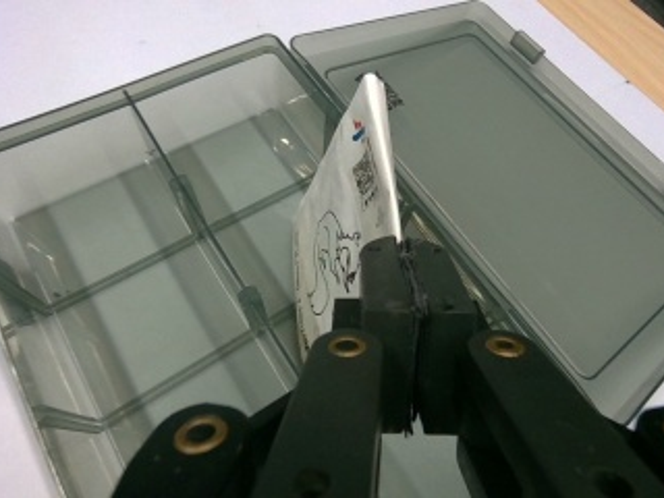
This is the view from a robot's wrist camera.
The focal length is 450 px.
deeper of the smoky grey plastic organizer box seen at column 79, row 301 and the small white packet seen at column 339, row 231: The smoky grey plastic organizer box.
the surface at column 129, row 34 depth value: 24.1 cm.
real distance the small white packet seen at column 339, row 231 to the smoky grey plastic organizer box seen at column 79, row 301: 11.2 cm.
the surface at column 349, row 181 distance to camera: 12.2 cm.
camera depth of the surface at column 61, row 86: 22.3 cm.
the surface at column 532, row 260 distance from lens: 19.3 cm.
